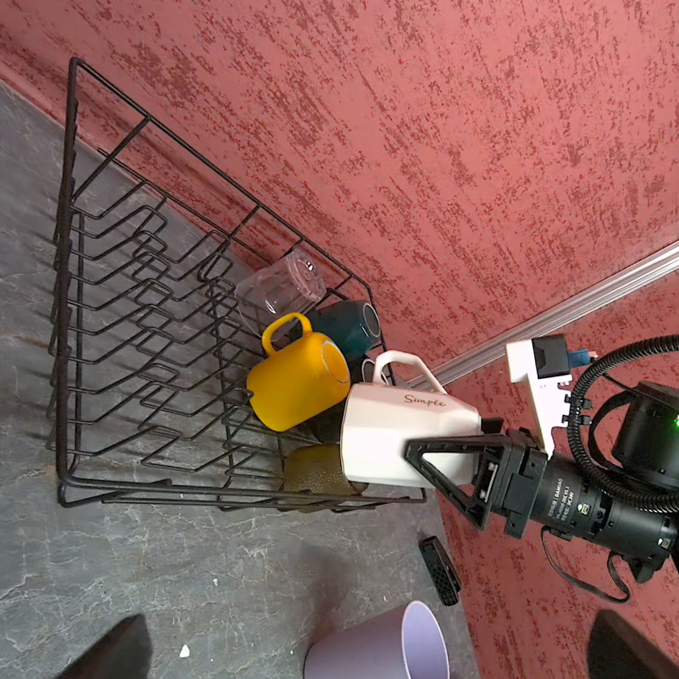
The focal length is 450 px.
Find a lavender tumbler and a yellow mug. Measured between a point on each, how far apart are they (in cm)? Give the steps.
Lavender tumbler: pixel (375, 668), depth ≈ 40.5 cm
Yellow mug: pixel (301, 382), depth ≈ 48.2 cm
Gap in the image plane ≈ 25.6 cm
Depth gap = 48.2 − 40.5 = 7.7 cm
Total distance = √(gap in the image plane² + depth gap²) = √(25.6² + 7.7²) = 26.7 cm
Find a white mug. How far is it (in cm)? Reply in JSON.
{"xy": [388, 415], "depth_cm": 36.9}
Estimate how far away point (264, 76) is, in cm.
48.9
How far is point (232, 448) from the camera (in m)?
0.487
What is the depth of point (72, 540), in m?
0.326
